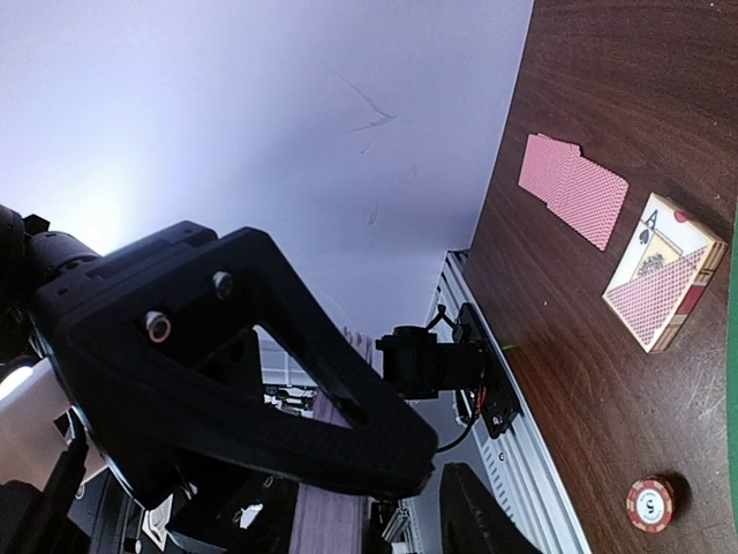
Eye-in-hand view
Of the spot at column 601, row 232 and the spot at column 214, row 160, the spot at column 601, row 232 is lower.
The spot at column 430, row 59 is 4.0 inches above the table.
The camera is 9.7 inches above the table.
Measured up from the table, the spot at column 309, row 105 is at 10.0 inches.
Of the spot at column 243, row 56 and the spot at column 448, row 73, the spot at column 448, row 73 is lower.
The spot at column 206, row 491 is 11.1 inches above the table.
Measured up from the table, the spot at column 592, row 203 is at 0.0 inches.
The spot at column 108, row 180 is 22.4 inches above the table.
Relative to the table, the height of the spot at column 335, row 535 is 9.5 inches.
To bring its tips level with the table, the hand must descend 8.9 inches.
